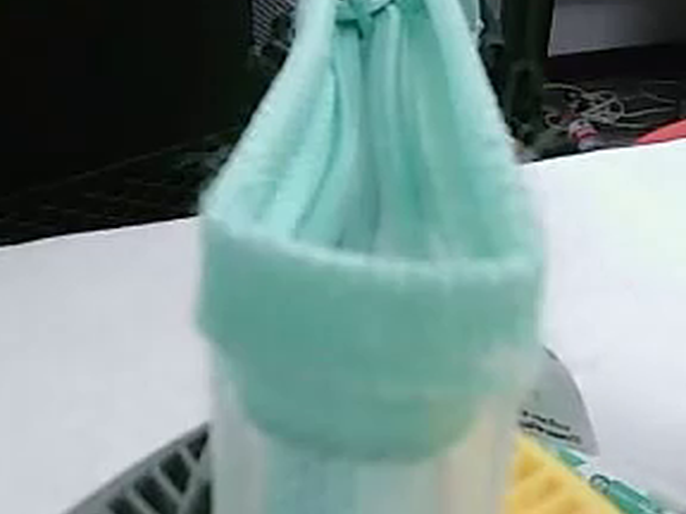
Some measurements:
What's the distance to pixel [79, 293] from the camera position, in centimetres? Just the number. 47.8
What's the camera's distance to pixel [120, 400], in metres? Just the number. 0.418
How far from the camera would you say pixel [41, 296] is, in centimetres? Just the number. 47.5
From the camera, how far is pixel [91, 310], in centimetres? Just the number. 46.7
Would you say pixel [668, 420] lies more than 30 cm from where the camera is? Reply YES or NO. YES
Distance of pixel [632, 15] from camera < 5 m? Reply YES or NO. YES
